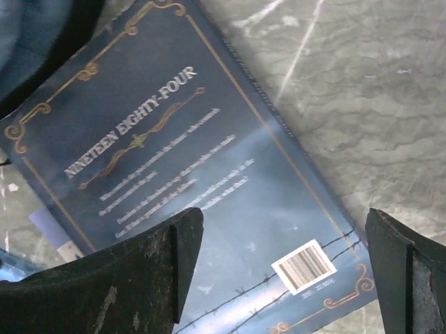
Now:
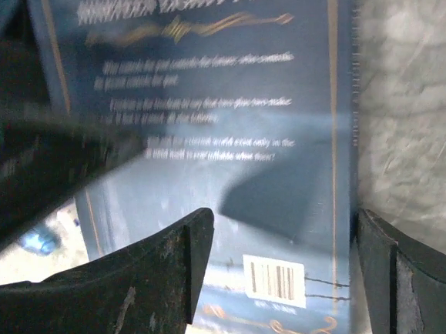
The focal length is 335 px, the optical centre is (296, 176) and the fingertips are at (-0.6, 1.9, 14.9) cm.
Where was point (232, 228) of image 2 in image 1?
[250, 248]
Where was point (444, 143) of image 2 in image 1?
[411, 184]
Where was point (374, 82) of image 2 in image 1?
[362, 141]
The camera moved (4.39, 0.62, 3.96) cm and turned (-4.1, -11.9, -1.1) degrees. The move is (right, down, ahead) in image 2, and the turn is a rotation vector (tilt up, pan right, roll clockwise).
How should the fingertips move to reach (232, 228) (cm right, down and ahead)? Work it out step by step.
Match in image 1: (250, 248)
Lens distortion: small
Without the rotation = (250, 248) rotated by (4.1, 11.9, 1.1) degrees = (319, 223)
Shift in x = 319 − 232 = 87 px
Pixels from centre = 319 − 296 = 23 px
Depth = (focal length × move right − pixels from centre × move ahead) / shift = (335 × 4.39 − 23 × 3.96) / 87 = (1470.65 − 91.08) / 87 = 1379.57 / 87 = 15.9 cm
Right of the camera = (x − centre x) × depth / focal length = (232 − 296) × 15.9 / 335 = -3.0 cm
Down from the camera = (y − centre y) × depth / focal length = (228 − 176) × 15.9 / 335 = 2.5 cm
Offset = (right, down, depth) − fingertips = (-3.0, 2.5, 15.9) − (-0.6, 1.9, 14.9) = (-2.4, 0.6, 1.0) cm
Would closing now pinch that exact spot? maybe
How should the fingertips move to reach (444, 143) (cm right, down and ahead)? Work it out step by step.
Match in image 1: (411, 184)
Lens distortion: small
Without the rotation = (411, 184) rotated by (4.1, 11.9, 1.1) degrees = (496, 163)
Shift in x = 496 − 444 = 52 px
Pixels from centre = 496 − 296 = 200 px
Depth = (focal length × move right − pixels from centre × move ahead) / shift = (335 × 4.39 − 200 × 3.96) / 52 = (1470.65 − 792) / 52 = 678.65 / 52 = 13.1 cm
Right of the camera = (x − centre x) × depth / focal length = (444 − 296) × 13.1 / 335 = 5.8 cm
Down from the camera = (y − centre y) × depth / focal length = (143 − 176) × 13.1 / 335 = -1.3 cm
Offset = (right, down, depth) − fingertips = (5.8, -1.3, 13.1) − (-0.6, 1.9, 14.9) = (6.4, -3.2, -1.8) cm
Would closing now pinch that exact spot? no
